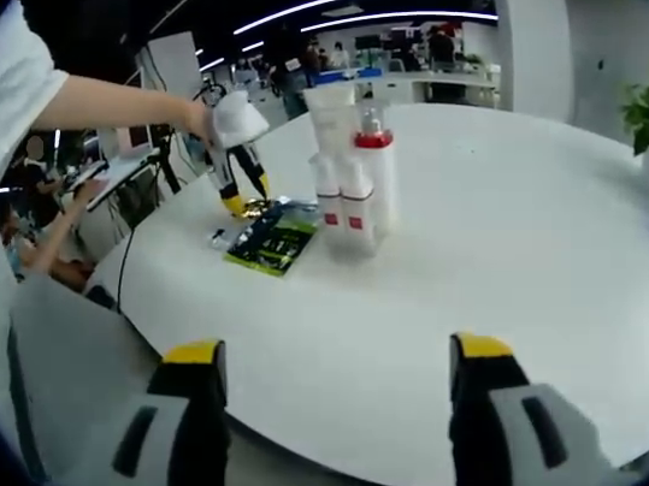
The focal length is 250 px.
Based on this photo, what's the distance between the surface at (501, 244) and the surface at (416, 106)?
Answer:
About 85.2 centimeters
Based on this photo, what's the distance between the surface at (423, 324) and the surface at (527, 190)?
Answer:
About 32.7 centimeters
Based on this photo, what's the distance between the surface at (423, 176) and the surface at (240, 49)?
Answer:
About 521.9 centimeters
Find the depth of the surface at (376, 148).
Answer:
About 24.6 centimeters
Compute the depth of the surface at (416, 106) in camera coordinates.
Answer:
About 87.7 centimeters
When you look at this photo, can you tell me which of the two, the surface at (423, 324) or the surface at (240, 49), is positioned farther away from the camera that took it?
Answer:
The surface at (240, 49)
Check if the surface at (527, 190) is closer to camera than the surface at (501, 244). Write 1 for yes and 0 for no.
Answer:
0
